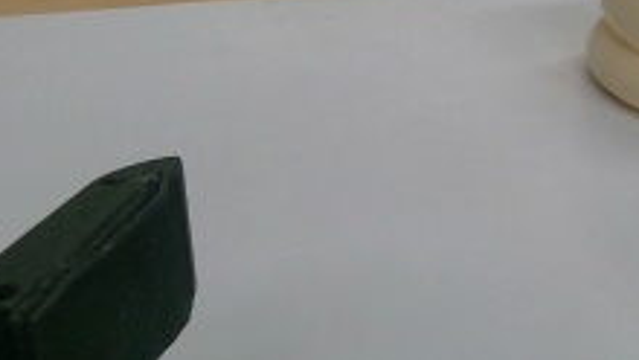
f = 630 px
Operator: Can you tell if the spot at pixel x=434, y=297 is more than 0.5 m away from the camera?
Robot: No
